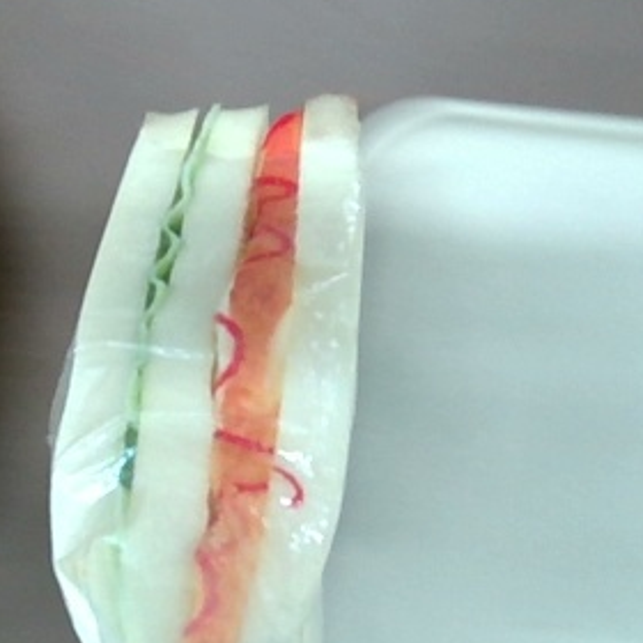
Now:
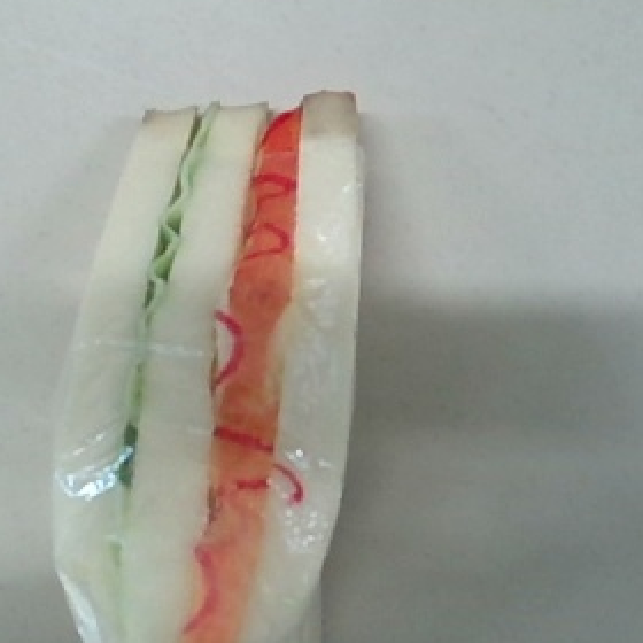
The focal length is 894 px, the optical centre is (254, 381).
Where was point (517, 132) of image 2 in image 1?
out of view
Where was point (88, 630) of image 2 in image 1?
moved
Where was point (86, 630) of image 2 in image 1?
moved
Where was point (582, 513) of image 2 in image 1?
out of view
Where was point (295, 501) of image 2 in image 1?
moved
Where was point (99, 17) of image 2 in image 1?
out of view
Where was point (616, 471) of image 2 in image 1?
out of view
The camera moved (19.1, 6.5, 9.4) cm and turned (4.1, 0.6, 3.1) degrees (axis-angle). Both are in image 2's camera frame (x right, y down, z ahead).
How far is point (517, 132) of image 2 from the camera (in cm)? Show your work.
Match in image 1: out of view, so can't triangulate
Depth by eye ≈ 19.5 cm
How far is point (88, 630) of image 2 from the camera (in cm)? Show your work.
Match in image 1: it moved, so can't triangulate
Depth by eye ≈ 12.7 cm
